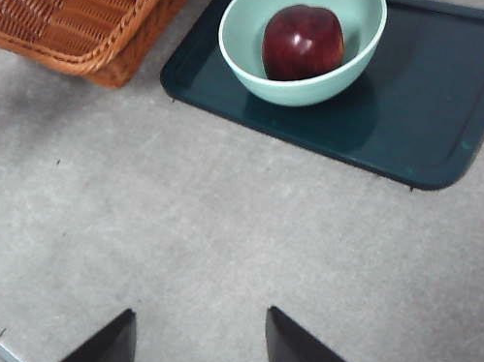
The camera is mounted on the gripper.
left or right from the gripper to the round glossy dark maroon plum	Right
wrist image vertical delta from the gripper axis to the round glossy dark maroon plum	Up: 3.0 inches
